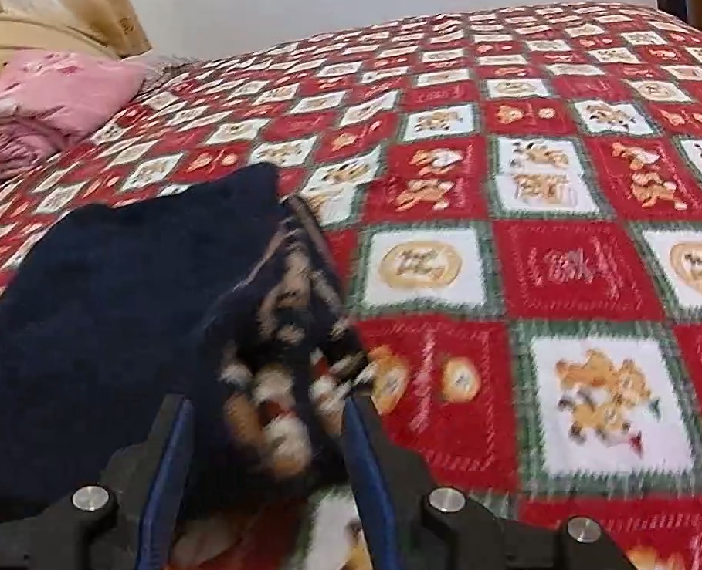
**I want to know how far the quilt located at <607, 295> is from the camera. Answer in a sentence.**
The quilt located at <607, 295> appears at a camera distance of 25cm.

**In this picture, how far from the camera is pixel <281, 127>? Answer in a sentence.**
The camera sees pixel <281, 127> at a depth of 63cm.

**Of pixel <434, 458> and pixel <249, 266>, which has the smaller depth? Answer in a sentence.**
In the depth comparison of pixel <434, 458> and pixel <249, 266>, the closer one is pixel <434, 458>.

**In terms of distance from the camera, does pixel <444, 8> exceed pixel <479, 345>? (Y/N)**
Y

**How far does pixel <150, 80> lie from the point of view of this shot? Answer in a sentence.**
From the viewpoint of this photo, pixel <150, 80> is 138cm away.

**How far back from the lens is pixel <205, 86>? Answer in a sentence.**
Judging by eye, pixel <205, 86> is 107cm from the camera.

